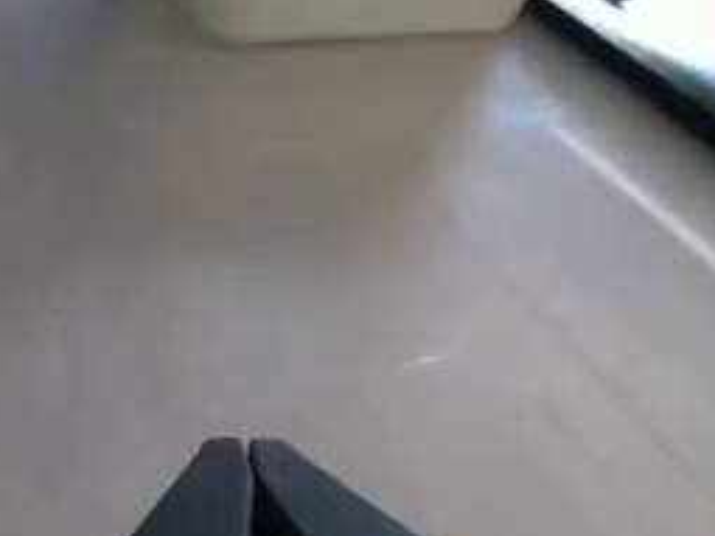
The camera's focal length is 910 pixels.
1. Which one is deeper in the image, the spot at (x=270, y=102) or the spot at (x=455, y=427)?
The spot at (x=270, y=102).
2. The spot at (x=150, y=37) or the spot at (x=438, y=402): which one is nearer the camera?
The spot at (x=438, y=402).
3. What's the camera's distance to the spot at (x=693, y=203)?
Approx. 40.3 centimeters.
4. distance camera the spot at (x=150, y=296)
Approx. 27.9 centimeters.
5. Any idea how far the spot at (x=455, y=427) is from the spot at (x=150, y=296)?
Approx. 10.0 centimeters.
